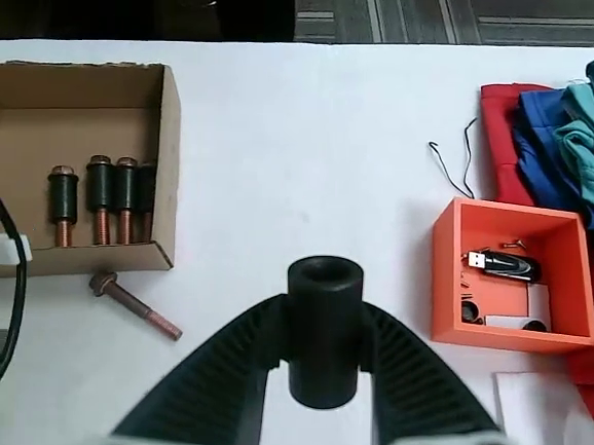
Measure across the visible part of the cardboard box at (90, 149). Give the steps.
Physical span ≈ 16.2 cm
Opposite edges: (90, 64), (90, 270)
Span in the image = 270 - 64 = 206 px
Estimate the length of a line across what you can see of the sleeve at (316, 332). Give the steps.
Physical span ≈ 2.5 cm
Opposite edges: (284, 332), (371, 332)
Span in the image = 371 - 284 = 87 px
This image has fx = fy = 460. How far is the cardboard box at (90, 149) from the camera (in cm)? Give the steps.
Depth = focal length × physical span / span in the image = 460 × 16.2 / 206 = 36.2 cm
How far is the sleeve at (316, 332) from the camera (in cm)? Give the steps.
Depth = focal length × physical span / span in the image = 460 × 2.5 / 87 = 13.2 cm
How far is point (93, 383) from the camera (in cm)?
32.4
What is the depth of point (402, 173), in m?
0.412
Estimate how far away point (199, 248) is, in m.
0.368
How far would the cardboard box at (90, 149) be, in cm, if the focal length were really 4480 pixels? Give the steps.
Depth = focal length × physical span / span in the image = 4480 × 16.2 / 206 = 352.3 cm
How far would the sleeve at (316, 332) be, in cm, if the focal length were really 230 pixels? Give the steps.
Depth = focal length × physical span / span in the image = 230 × 2.5 / 87 = 6.6 cm
